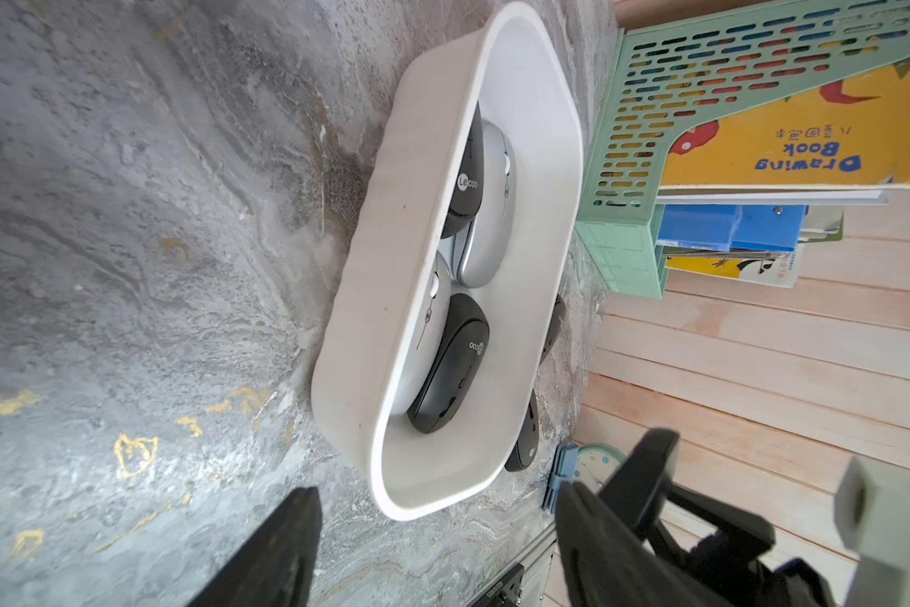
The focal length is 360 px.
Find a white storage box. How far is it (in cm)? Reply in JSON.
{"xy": [498, 66], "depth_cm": 20.0}
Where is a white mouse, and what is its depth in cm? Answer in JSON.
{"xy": [431, 321], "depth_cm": 21.6}
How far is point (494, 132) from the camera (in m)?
0.246
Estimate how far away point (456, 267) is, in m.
0.255
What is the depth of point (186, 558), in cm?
15.6
